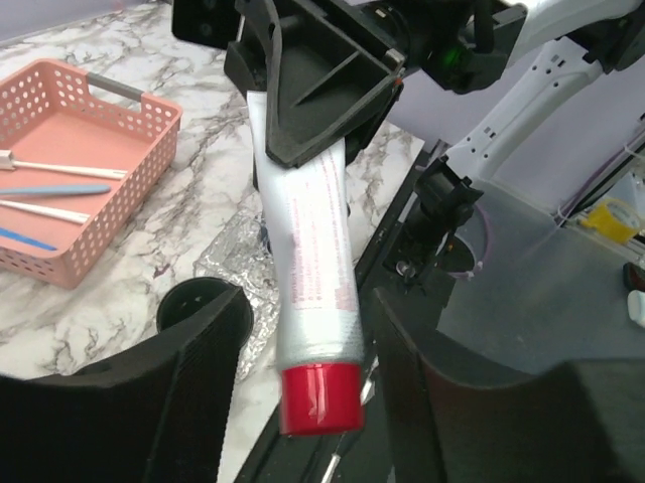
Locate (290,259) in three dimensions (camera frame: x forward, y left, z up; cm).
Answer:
(14.4, 1.3, -0.5)

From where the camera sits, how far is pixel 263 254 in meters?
0.554

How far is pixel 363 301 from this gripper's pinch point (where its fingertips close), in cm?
41.5

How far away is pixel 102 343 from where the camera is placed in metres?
0.421

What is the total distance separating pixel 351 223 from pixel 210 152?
26.1 centimetres

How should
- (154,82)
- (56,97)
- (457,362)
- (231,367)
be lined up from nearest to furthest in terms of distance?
(457,362) < (231,367) < (56,97) < (154,82)

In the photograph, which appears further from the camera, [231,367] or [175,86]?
[175,86]

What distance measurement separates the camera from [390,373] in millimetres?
98

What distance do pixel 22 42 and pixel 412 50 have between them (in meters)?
0.755

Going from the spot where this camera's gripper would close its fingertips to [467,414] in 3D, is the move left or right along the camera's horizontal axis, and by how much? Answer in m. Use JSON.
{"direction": "right", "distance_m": 0.024}

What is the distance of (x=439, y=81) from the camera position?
0.990 feet

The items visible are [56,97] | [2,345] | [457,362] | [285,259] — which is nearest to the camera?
[457,362]

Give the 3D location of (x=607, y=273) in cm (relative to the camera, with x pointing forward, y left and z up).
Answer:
(75.3, -54.2, -5.2)

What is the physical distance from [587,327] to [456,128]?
45.9 centimetres

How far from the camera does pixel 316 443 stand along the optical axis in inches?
16.63

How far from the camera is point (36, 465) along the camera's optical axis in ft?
0.153

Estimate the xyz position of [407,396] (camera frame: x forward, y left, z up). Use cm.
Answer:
(7.9, -1.6, -3.0)

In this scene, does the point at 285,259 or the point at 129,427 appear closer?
the point at 129,427

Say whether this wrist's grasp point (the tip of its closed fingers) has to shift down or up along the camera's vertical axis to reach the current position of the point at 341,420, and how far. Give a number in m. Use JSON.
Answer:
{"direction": "down", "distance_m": 0.033}

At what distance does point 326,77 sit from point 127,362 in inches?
6.08

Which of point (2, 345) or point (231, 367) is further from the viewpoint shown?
point (2, 345)

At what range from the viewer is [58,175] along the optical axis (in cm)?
52.9

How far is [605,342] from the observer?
2.098ft

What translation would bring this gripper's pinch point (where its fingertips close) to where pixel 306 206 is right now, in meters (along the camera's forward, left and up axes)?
(0.005, 0.001, 0.034)

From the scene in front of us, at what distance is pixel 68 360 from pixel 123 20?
0.741 metres

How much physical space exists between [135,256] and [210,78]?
17.43 inches

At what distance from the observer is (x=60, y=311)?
0.429 meters
